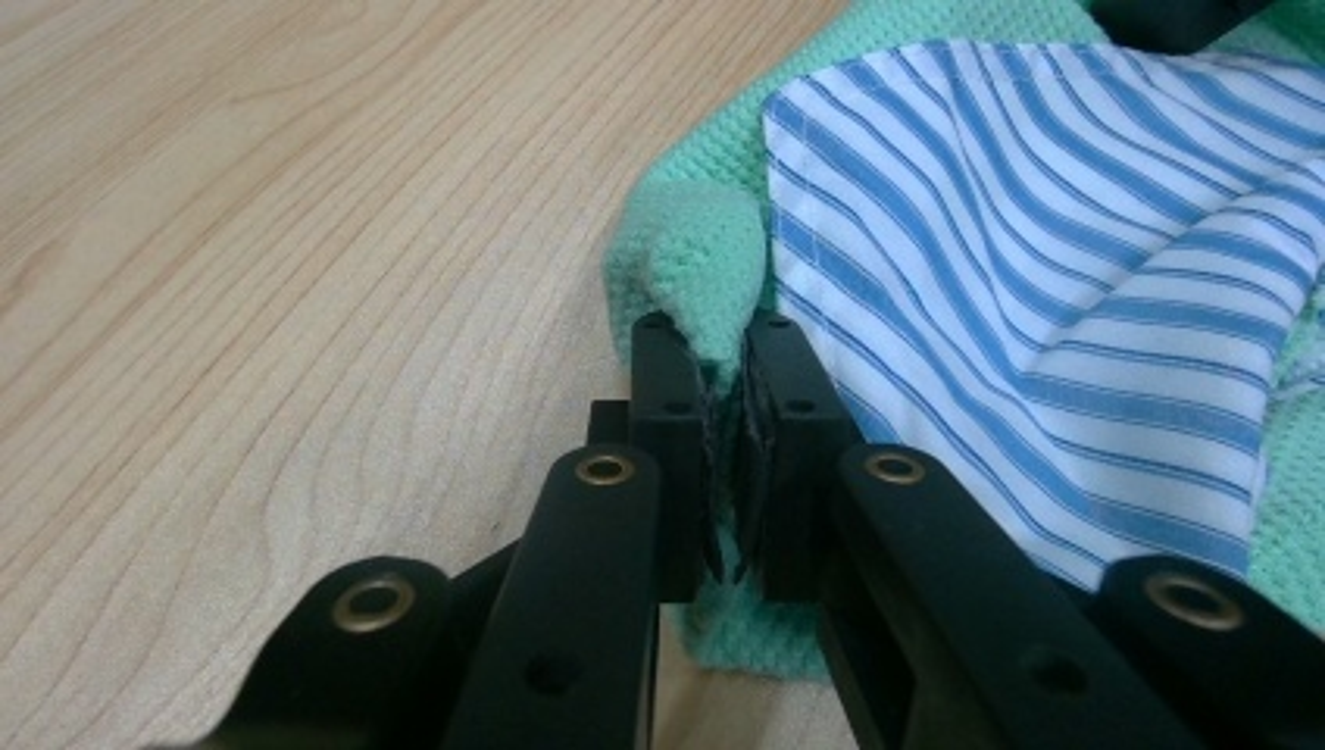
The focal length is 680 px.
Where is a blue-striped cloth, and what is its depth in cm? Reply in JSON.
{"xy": [1051, 198], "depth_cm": 13.2}
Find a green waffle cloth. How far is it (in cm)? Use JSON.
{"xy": [689, 251], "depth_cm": 10.0}
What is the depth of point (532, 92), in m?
0.149
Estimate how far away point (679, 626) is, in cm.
9.4
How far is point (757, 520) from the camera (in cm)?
8.2
